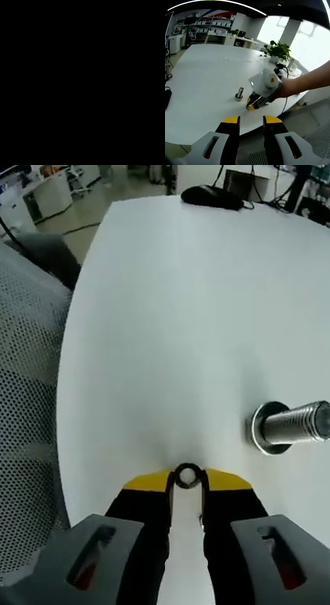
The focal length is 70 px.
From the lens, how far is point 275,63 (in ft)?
3.448

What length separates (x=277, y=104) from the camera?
387 mm

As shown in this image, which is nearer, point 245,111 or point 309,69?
point 245,111

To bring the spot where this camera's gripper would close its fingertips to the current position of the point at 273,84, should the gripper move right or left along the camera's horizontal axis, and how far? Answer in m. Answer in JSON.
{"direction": "right", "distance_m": 0.055}

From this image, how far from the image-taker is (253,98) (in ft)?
0.943

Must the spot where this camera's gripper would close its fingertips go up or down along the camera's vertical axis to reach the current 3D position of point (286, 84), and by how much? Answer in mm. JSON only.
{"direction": "up", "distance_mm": 47}

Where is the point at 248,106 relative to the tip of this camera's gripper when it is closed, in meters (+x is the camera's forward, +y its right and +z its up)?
(0.190, 0.001, -0.055)

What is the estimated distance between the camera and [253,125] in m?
0.254

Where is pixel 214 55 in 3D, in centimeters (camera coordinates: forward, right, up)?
(62.4, -32.4, 25.9)

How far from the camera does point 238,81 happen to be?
437mm

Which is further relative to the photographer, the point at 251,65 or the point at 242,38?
the point at 242,38

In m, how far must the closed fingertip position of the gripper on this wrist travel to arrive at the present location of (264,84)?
0.075

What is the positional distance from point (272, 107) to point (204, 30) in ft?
18.484

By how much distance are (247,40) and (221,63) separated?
302.6 centimetres

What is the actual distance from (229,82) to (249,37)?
17.920 ft

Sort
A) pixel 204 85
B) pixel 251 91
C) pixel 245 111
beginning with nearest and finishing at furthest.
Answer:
pixel 245 111
pixel 204 85
pixel 251 91

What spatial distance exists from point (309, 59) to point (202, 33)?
19.950 ft

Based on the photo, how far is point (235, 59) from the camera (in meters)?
0.683

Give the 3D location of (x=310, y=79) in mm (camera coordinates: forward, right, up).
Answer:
(168, 203, 11)

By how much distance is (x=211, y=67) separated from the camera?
0.463 metres

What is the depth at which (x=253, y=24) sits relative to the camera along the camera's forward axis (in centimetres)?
418.2

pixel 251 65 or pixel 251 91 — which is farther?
pixel 251 65

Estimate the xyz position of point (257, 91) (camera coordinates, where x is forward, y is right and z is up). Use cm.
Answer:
(18.9, 2.7, -2.2)

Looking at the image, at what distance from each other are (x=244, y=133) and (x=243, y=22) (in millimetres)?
6204

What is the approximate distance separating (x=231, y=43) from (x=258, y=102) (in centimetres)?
301.5

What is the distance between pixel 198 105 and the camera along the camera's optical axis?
0.791 feet

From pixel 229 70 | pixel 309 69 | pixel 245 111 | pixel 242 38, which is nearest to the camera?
pixel 245 111
